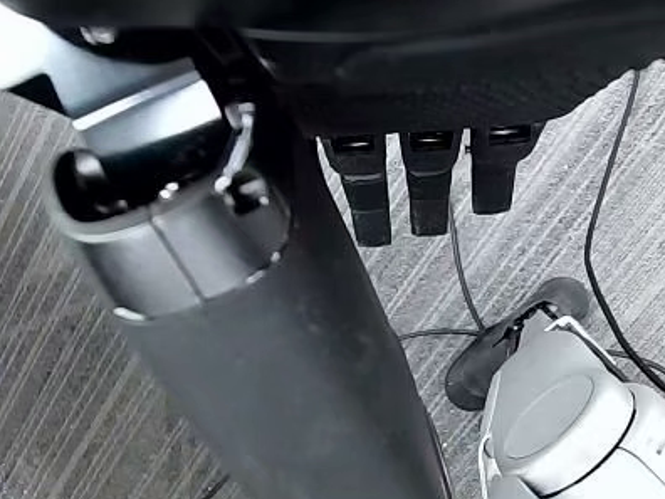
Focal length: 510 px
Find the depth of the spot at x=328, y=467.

7.9 cm.

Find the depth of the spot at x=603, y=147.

57.1 cm.

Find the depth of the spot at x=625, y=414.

23.4 cm.

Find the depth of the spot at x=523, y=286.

58.7 cm.

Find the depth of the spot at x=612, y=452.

22.6 cm.

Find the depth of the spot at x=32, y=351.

89.0 cm.

